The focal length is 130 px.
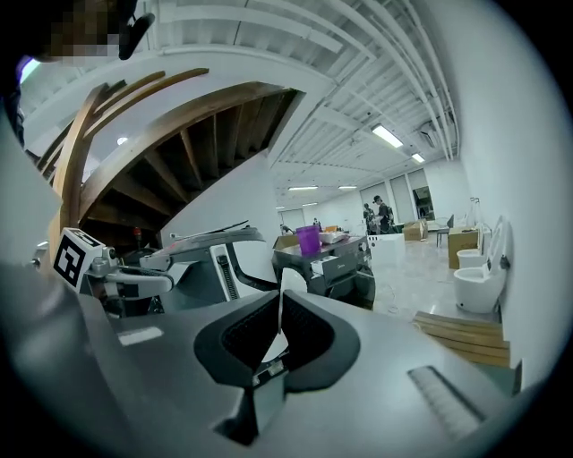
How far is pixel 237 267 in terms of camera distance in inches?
25.66

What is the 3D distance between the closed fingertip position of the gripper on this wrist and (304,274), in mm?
696

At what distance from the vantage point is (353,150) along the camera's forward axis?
2.895 metres

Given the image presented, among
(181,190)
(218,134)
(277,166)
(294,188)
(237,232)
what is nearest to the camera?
(237,232)

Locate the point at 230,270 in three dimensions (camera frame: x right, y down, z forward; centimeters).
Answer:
(-27.0, 22.7, 62.5)

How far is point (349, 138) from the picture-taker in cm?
211.9

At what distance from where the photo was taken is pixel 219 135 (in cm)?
117.4

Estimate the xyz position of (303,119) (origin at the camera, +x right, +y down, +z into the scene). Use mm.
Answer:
(247, -1389, 1506)

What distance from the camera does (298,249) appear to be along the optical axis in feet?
3.462

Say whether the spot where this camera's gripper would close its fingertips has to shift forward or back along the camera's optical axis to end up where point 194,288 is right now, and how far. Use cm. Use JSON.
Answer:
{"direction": "forward", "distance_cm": 39.7}

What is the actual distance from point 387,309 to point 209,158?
2.852 metres

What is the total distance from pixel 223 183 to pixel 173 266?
165.2 cm

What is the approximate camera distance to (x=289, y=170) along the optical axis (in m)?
3.542

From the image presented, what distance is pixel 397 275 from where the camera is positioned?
82.86 inches

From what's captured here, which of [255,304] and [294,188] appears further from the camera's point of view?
[294,188]

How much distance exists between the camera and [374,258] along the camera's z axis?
3144 millimetres

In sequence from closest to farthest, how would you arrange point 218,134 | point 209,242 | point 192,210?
1. point 209,242
2. point 218,134
3. point 192,210

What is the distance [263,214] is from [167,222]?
139.5 cm

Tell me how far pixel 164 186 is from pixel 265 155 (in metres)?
1.719

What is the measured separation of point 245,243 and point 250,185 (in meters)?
1.575

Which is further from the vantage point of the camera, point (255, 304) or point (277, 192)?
point (277, 192)

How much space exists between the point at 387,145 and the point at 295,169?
232.0cm

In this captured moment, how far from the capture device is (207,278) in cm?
54.7

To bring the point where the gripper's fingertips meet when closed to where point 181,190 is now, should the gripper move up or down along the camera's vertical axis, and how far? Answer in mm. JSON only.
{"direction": "up", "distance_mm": 465}

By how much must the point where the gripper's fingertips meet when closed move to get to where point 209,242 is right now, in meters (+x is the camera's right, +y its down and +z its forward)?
(-0.360, 0.034, 0.493)

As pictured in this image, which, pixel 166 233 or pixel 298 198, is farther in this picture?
pixel 298 198

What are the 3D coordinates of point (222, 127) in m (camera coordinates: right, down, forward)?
(-0.608, -0.948, 1.077)
